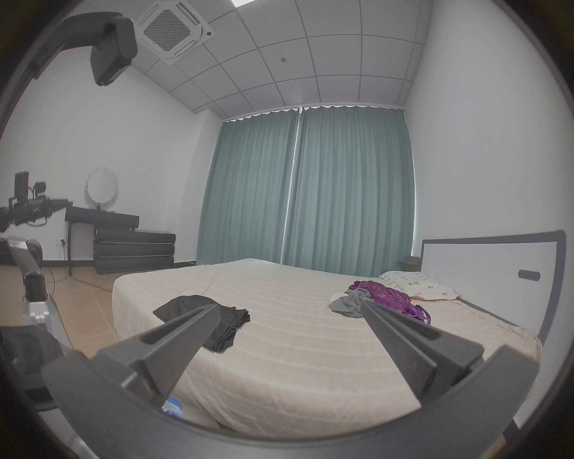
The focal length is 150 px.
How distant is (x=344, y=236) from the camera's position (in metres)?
1.867

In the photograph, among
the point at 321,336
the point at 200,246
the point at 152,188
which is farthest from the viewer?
the point at 200,246

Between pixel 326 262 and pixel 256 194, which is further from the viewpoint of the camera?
pixel 256 194

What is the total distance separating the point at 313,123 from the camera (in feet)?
6.885

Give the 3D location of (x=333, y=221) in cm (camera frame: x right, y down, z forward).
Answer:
(59.5, -10.3, 191.9)

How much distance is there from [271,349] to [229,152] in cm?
294.9

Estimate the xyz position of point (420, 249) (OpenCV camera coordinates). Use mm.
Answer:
(1512, 228, 1415)

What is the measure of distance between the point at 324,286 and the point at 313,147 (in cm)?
188.4

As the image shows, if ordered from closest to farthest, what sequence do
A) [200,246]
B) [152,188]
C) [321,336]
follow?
1. [321,336]
2. [152,188]
3. [200,246]

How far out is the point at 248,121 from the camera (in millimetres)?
2496

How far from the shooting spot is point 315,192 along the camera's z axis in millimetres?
2009

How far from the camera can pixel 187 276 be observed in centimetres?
84.6

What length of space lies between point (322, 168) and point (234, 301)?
1.916m

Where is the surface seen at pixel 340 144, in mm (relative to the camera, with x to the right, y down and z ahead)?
(763, -1199, 1954)

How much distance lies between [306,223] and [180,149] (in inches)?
103.71

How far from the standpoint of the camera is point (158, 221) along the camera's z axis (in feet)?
7.076

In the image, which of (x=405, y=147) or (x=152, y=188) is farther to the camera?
(x=152, y=188)

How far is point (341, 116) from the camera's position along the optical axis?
6.493 ft

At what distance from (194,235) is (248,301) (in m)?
2.334

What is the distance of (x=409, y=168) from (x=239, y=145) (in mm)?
2719

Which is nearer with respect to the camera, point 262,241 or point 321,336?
point 321,336

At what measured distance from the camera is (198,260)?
2.577m

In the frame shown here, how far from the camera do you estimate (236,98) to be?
6.783 feet
